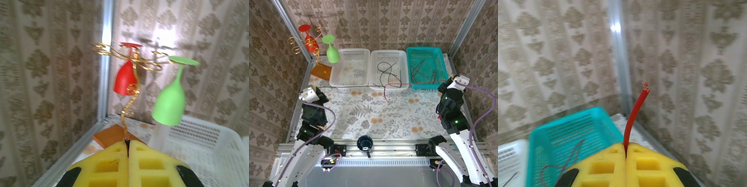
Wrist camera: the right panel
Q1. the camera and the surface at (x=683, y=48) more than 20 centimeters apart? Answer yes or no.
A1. Yes

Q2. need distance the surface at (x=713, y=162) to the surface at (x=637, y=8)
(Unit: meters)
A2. 0.476 meters

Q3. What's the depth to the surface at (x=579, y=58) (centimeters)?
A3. 57.1 centimeters

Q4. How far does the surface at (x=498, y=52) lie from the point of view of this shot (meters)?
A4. 0.451 meters

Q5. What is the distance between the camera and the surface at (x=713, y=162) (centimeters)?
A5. 38.2 centimeters

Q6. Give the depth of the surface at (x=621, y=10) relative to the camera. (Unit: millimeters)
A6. 536 millimeters

